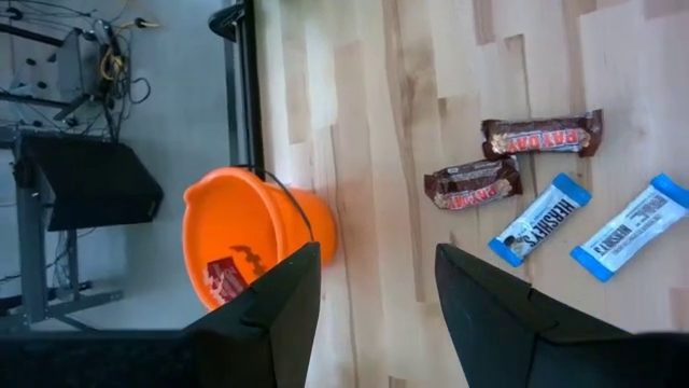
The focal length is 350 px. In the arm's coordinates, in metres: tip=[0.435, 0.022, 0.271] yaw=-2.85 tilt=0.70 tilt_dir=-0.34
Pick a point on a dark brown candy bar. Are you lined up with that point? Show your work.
Dark brown candy bar: pixel (571, 134)
Spot straight below the gripper: (516, 226)
Gap right in the picture ≈ 0.046 m
Gap up in the picture ≈ 0.079 m
Picture right, in the arm's axes = (cos(yaw), sin(yaw)) = (cos(-2.85), sin(-2.85)) = (-0.958, -0.287)
Picture up, in the arm's axes = (-sin(yaw), cos(yaw)) = (0.287, -0.958)
Move = gap right * picture right + gap up * picture up = 0.046 * (-0.958, -0.287) + 0.079 * (0.287, -0.958) = (-0.021, -0.089) m
Goal = tip + move = (0.435, 0.022) + (-0.021, -0.089) = (0.414, -0.067) m
Length of the move = sqrt((-0.021)^2 + (-0.089)^2) = 0.091 m
Lined up (within 0.02 m)? 0.091 >= 0.02, so no
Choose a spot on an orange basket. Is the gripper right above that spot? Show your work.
Orange basket: pixel (248, 227)
Spot straight below the gripper: (516, 226)
Gap right in the picture ≈ -0.325 m
Gap up in the picture ≈ -0.008 m
Picture right, in the arm's axes = (cos(yaw), sin(yaw)) = (cos(-2.85), sin(-2.85)) = (-0.958, -0.287)
Picture up, in the arm's axes = (-sin(yaw), cos(yaw)) = (0.287, -0.958)
Move = gap right * picture right + gap up * picture up = -0.325 * (-0.958, -0.287) + (-0.008) * (0.287, -0.958) = (0.309, 0.101) m
Goal = tip + move = (0.435, 0.022) + (0.309, 0.101) = (0.744, 0.123) m
Length of the move = sqrt(0.309^2 + 0.101^2) = 0.325 m
Lined up (within 0.02 m)? 0.325 >= 0.02, so no
